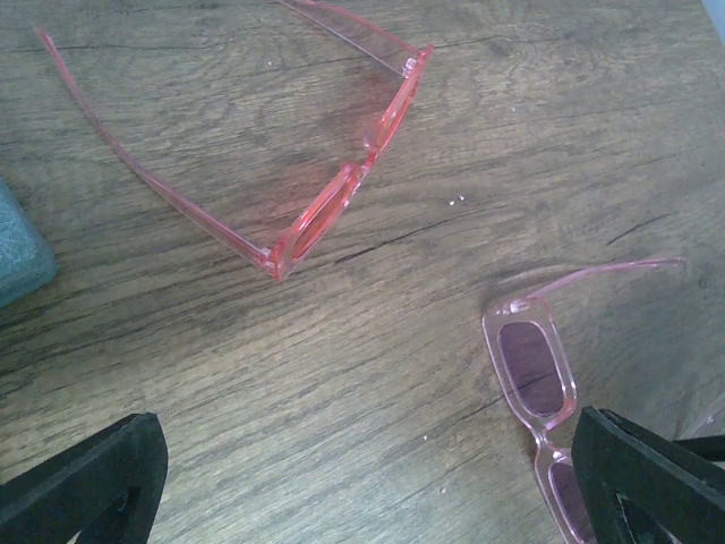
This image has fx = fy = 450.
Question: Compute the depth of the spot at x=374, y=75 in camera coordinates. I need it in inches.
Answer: 10.5 inches.

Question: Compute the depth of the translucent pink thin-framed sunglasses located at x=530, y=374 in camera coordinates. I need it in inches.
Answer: 10.1 inches.

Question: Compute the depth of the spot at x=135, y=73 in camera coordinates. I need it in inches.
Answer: 8.6 inches.

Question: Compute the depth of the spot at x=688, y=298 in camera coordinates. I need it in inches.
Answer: 12.3 inches.

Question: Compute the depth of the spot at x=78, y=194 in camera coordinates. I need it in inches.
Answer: 7.8 inches.

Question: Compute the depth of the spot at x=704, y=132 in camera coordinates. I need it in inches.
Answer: 14.2 inches.

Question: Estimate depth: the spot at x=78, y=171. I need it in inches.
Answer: 7.9 inches.

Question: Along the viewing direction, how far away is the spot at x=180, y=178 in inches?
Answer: 8.5 inches.

